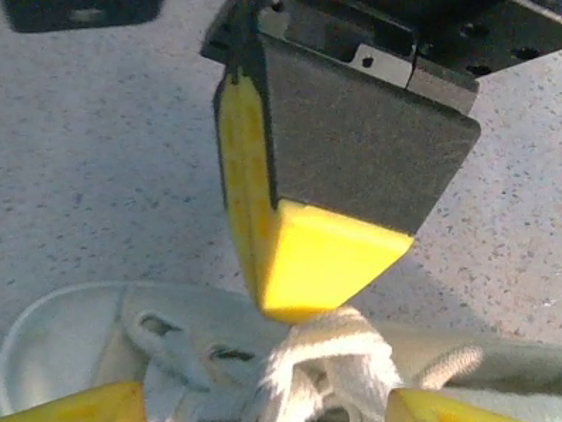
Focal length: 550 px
Between point (163,317) and point (347,78), which is further from where the shot was taken? Answer in JSON. -> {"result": "point (163,317)"}
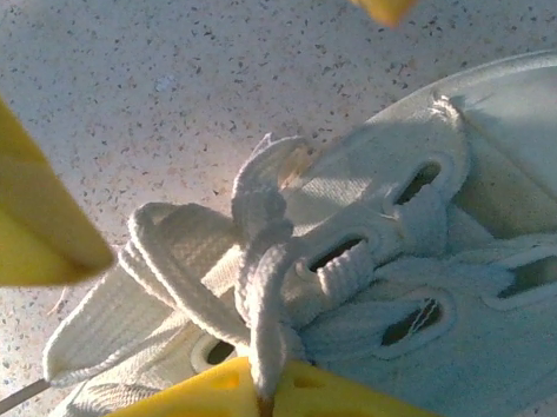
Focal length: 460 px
Between point (227,178) and point (382,262), which is further from where the shot was taken? Answer in JSON. -> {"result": "point (227,178)"}
